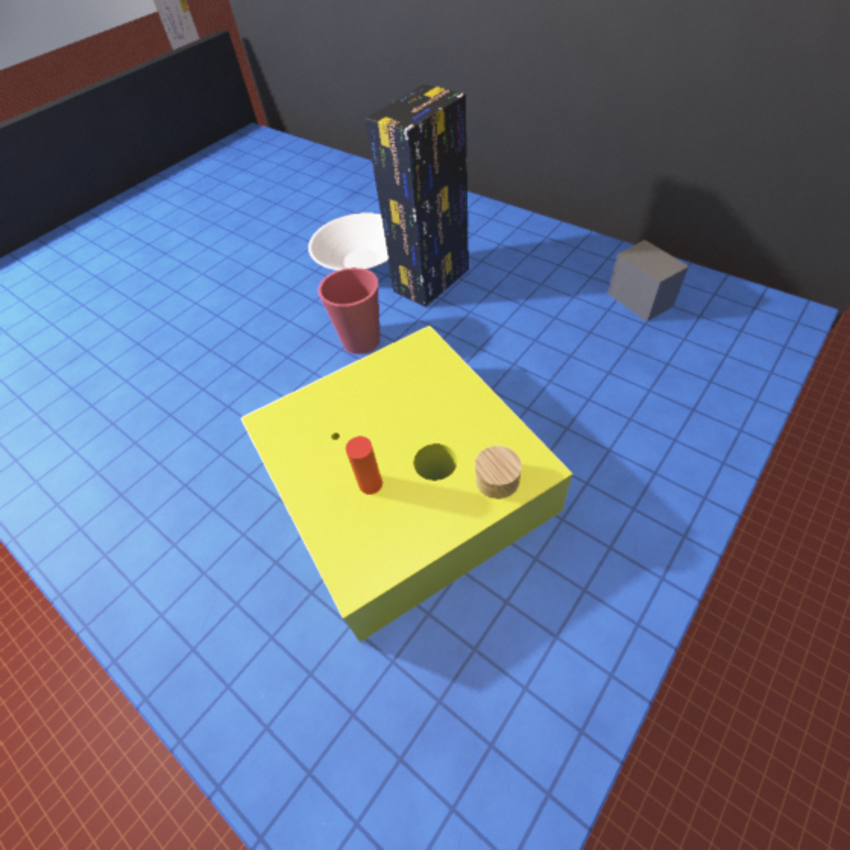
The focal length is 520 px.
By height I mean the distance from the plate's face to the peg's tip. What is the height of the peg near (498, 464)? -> 0.022 meters
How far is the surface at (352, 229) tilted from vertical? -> 51 deg
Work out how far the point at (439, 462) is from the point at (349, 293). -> 0.248 meters
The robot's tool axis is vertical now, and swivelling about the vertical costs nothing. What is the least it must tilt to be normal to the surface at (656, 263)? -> 0 deg
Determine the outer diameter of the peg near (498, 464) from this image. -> 0.036 meters
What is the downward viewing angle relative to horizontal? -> 53 deg
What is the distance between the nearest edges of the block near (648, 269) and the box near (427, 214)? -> 0.180 meters
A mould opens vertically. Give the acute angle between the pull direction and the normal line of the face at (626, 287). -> 90 deg
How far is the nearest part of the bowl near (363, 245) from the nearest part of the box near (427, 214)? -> 0.017 meters
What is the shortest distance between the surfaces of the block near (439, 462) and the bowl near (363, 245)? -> 0.167 meters
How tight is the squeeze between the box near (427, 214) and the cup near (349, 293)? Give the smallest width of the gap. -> 0.057 meters
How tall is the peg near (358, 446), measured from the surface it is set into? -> 0.054 meters
